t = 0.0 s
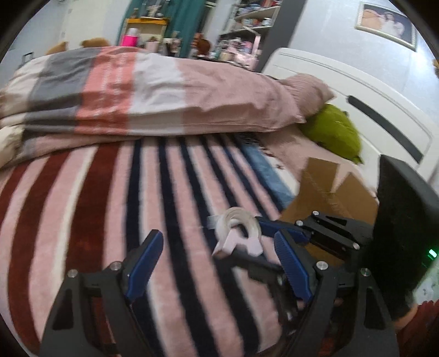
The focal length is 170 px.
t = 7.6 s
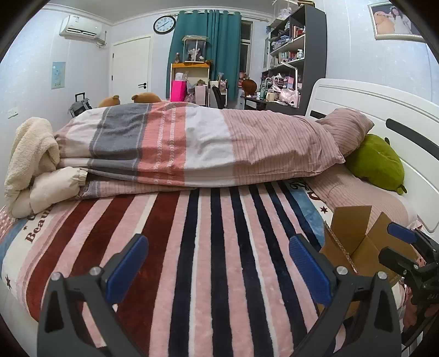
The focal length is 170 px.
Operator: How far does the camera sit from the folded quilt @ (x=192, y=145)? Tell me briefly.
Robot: The folded quilt @ (x=192, y=145) is at a depth of 551 mm.
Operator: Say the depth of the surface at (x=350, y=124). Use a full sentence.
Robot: The z-distance from the camera to the surface at (x=350, y=124) is 497 mm.
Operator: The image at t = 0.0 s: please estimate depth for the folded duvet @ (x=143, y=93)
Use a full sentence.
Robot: The folded duvet @ (x=143, y=93) has a depth from the camera of 391 mm.
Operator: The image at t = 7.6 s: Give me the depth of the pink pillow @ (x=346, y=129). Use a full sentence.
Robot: The estimated depth of the pink pillow @ (x=346, y=129) from the camera is 504 mm.
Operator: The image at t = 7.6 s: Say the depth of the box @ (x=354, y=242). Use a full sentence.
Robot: The distance from the camera to the box @ (x=354, y=242) is 273 mm.
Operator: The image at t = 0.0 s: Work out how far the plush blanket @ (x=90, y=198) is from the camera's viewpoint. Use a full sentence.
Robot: The photo places the plush blanket @ (x=90, y=198) at a depth of 255 mm.
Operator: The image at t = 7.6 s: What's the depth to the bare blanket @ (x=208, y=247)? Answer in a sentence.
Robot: The distance from the camera to the bare blanket @ (x=208, y=247) comes out to 373 mm.
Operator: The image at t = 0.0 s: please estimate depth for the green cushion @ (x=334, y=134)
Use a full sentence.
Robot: By my estimate, the green cushion @ (x=334, y=134) is 583 mm from the camera.
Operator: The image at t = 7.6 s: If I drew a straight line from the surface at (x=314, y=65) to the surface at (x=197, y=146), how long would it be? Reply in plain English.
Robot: Straight-line distance, the surface at (x=314, y=65) to the surface at (x=197, y=146): 1468 mm.
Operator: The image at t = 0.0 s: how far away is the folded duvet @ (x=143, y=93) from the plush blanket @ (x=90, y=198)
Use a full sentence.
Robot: The estimated distance from the folded duvet @ (x=143, y=93) to the plush blanket @ (x=90, y=198) is 318 mm.
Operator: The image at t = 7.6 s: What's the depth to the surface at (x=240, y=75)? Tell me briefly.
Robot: The depth of the surface at (x=240, y=75) is 2472 mm.
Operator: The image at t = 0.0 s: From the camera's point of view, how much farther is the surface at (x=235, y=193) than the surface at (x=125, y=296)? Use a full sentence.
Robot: The offset in depth of the surface at (x=235, y=193) relative to the surface at (x=125, y=296) is 340 mm.
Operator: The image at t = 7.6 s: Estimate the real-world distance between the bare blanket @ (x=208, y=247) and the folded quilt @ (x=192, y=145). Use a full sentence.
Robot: The distance from the bare blanket @ (x=208, y=247) to the folded quilt @ (x=192, y=145) is 336 mm.
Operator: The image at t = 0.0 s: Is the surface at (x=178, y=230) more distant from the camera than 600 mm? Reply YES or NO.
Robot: NO
